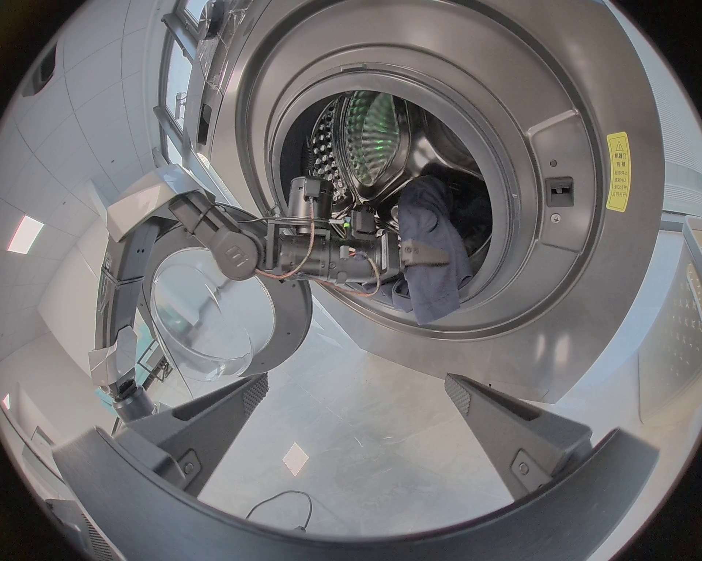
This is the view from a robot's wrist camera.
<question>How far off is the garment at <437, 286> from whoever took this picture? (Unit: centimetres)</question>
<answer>approx. 20.8 cm</answer>
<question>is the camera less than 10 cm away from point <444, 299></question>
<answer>no</answer>
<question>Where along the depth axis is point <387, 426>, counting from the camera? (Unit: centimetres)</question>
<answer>approx. 42.8 cm</answer>
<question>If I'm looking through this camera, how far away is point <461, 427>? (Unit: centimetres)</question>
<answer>approx. 33.5 cm</answer>
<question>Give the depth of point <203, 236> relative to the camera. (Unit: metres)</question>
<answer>approx. 0.177 m</answer>
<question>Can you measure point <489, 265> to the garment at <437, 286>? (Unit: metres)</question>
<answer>approx. 0.063 m</answer>
